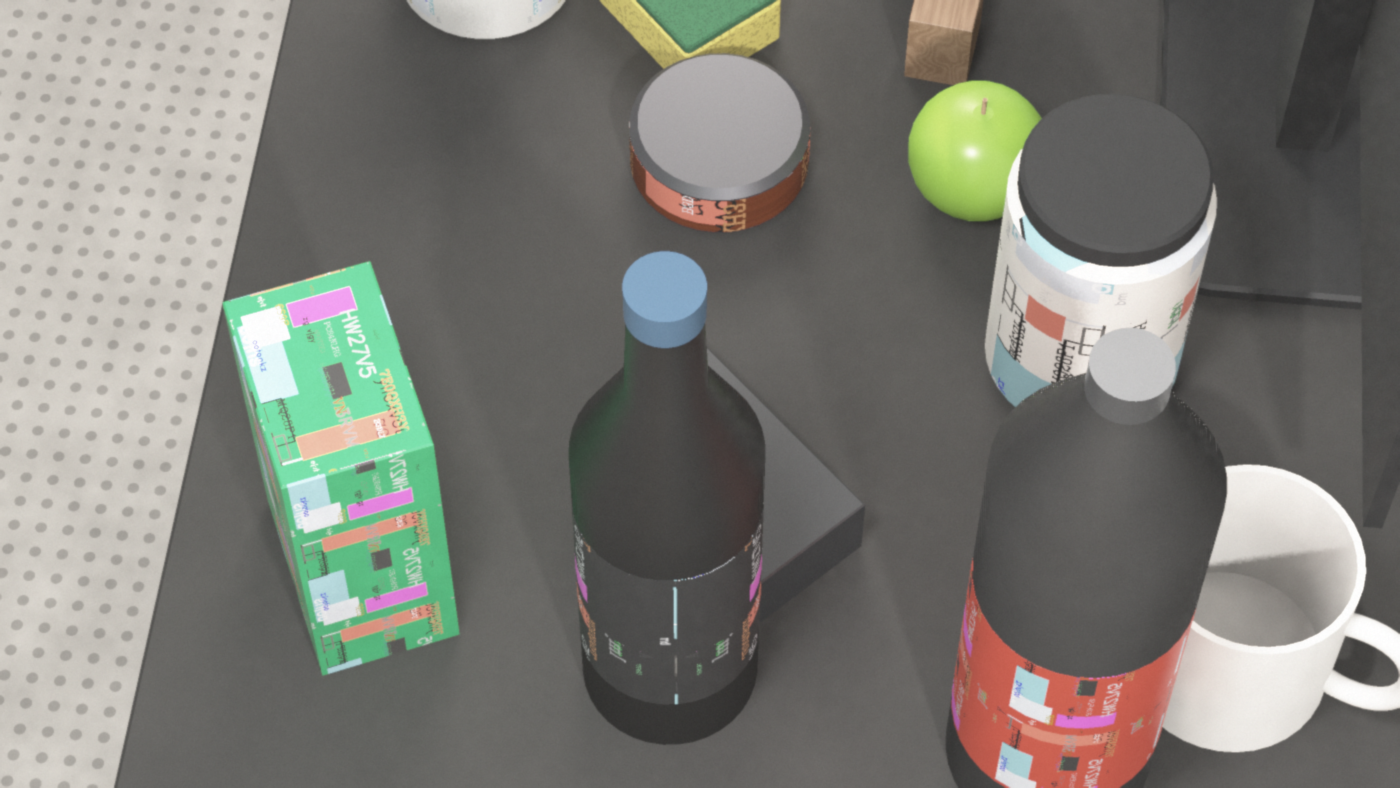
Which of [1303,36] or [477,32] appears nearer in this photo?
[1303,36]

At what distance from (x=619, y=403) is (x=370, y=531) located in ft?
0.519

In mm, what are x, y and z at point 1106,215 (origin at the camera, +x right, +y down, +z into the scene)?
(169, -74, 1345)

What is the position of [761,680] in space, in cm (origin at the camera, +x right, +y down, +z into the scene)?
(2.7, 12.4, 139.9)

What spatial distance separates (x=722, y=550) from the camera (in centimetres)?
124.7

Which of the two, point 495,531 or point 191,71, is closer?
point 495,531

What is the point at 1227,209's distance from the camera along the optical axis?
151.5 cm

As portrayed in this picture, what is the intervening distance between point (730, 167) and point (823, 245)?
0.060 metres

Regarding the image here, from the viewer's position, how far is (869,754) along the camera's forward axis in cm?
138.1

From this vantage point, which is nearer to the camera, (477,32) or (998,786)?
(998,786)

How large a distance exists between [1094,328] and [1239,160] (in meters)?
0.190

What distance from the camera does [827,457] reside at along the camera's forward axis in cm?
145.7

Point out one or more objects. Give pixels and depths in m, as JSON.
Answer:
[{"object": "block", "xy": [942, 39], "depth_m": 1.536}, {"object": "can", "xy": [719, 142], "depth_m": 1.504}]

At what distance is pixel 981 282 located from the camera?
4.940 feet

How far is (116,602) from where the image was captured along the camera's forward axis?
7.753 feet

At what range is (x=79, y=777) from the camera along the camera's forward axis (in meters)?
2.291

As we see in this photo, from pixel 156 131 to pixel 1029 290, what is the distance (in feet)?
4.395

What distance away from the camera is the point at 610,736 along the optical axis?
138.5 centimetres
